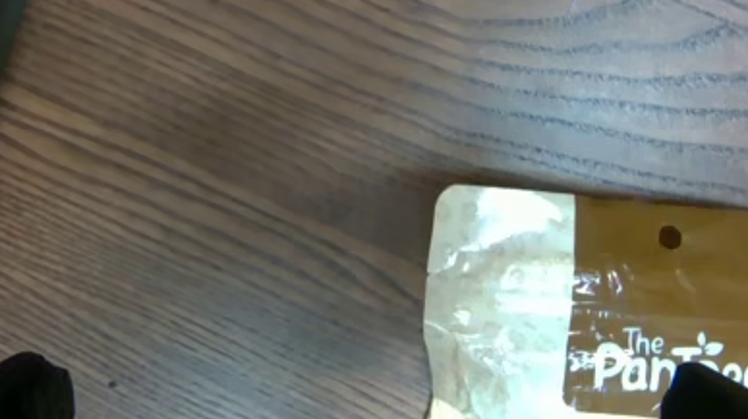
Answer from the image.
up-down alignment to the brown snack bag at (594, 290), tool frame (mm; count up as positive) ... -43
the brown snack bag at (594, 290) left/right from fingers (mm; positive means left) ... -72
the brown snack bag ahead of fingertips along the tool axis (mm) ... 83
